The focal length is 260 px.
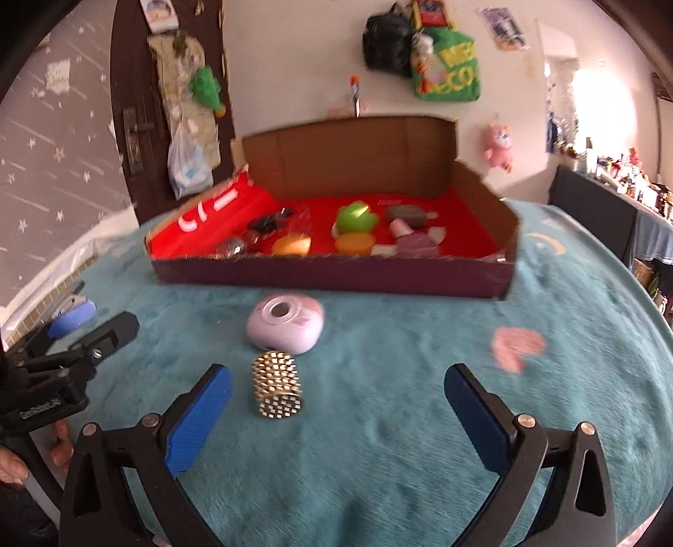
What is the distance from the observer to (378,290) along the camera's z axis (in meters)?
0.203

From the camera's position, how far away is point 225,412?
131 millimetres

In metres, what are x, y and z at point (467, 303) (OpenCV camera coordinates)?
(0.102, 0.009, 0.185)

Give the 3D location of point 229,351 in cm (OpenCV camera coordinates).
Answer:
(-7.7, 4.3, 17.0)

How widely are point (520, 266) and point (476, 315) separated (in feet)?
0.348

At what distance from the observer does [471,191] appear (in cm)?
24.9

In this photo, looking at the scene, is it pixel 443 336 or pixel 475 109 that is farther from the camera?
pixel 475 109

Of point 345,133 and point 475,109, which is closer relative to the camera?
point 345,133

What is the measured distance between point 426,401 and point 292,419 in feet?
0.242

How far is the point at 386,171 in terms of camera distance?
1.221ft

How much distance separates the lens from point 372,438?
0.114 meters

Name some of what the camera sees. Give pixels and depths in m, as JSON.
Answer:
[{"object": "short gold studded cylinder", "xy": [278, 386], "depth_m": 0.121}, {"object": "pale lilac rounded plastic gadget", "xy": [287, 322], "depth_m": 0.158}, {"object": "teal plush cover", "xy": [399, 421], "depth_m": 0.119}]

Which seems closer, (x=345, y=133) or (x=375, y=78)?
(x=345, y=133)

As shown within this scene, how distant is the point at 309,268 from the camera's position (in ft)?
0.635

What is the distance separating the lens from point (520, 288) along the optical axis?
0.191m

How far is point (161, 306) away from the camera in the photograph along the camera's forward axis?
0.224 meters

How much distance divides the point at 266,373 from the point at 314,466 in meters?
0.054

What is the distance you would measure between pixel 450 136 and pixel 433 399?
358 millimetres
